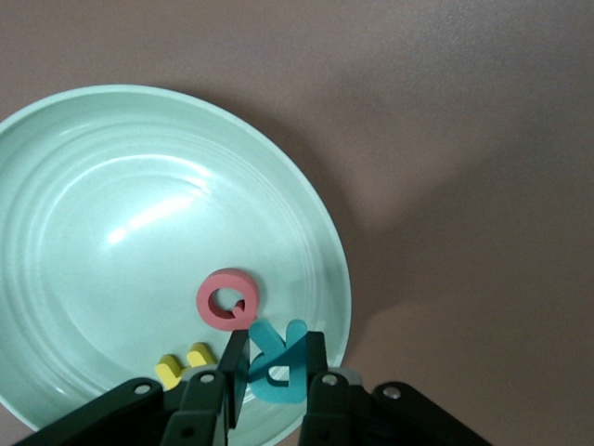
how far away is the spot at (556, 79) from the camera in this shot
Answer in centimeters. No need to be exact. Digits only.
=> 17
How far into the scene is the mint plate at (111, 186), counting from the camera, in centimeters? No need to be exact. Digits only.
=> 18
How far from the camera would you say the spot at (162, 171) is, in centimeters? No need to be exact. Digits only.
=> 18
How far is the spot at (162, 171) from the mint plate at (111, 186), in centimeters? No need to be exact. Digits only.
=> 3
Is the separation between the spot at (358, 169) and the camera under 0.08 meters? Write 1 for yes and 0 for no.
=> 0
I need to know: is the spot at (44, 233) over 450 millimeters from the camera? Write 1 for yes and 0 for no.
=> 0
